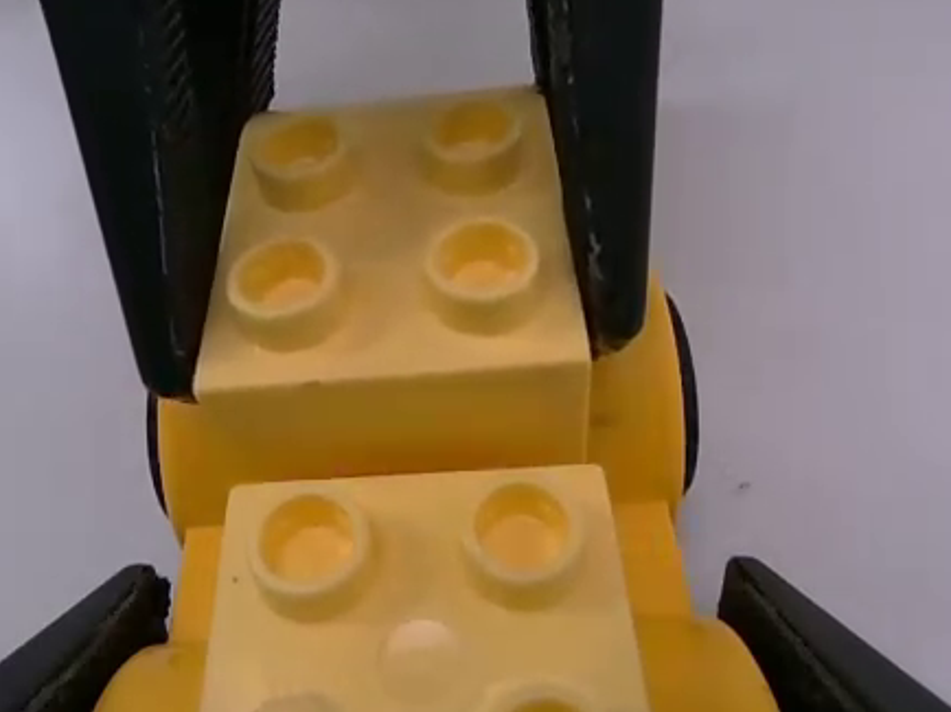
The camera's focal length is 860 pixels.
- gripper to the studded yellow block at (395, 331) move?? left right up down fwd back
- Travel 4mm left, 38mm up and 5mm back.
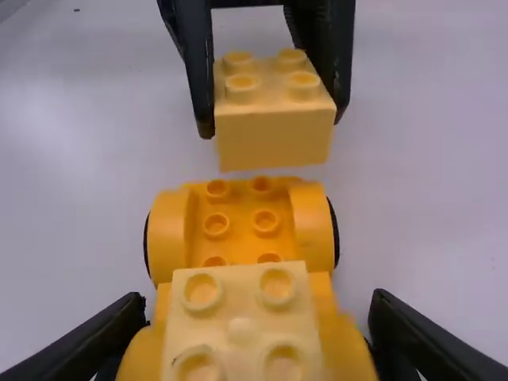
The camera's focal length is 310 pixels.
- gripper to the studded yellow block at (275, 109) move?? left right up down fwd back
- Travel 5mm right, 57mm up and 13mm forward.
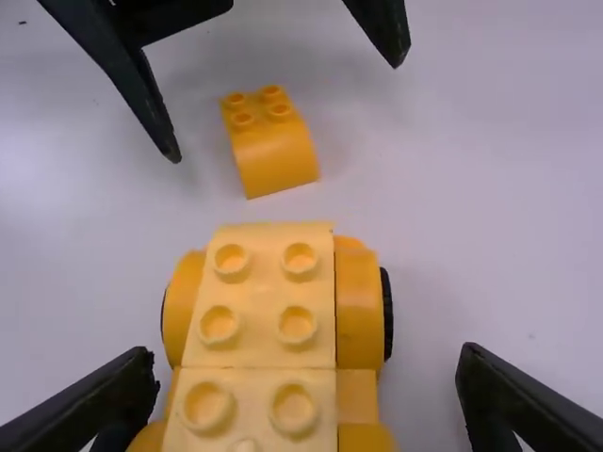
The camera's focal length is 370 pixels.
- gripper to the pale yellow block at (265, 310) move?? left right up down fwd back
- Travel 9mm left, 22mm up and 6mm back.
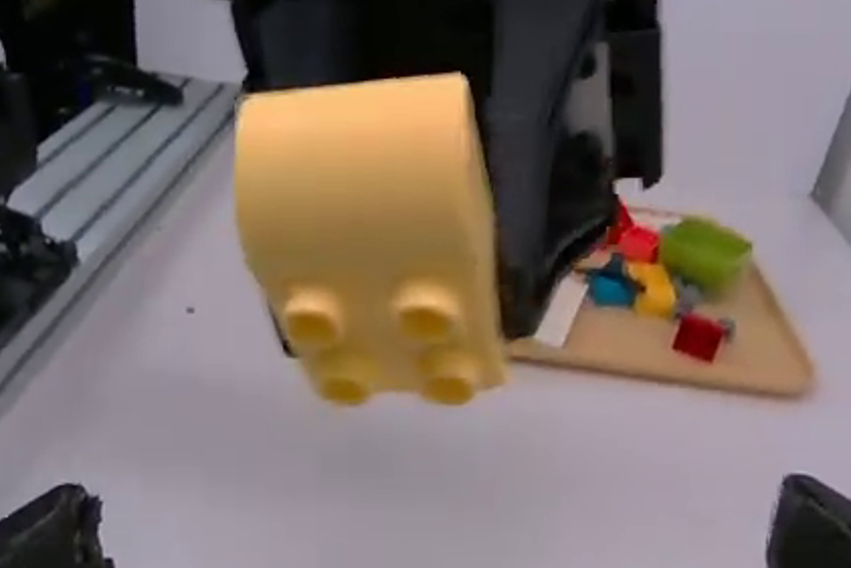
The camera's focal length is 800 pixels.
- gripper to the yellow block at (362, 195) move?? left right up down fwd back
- Travel 10mm left, 33mm up and 25mm forward.
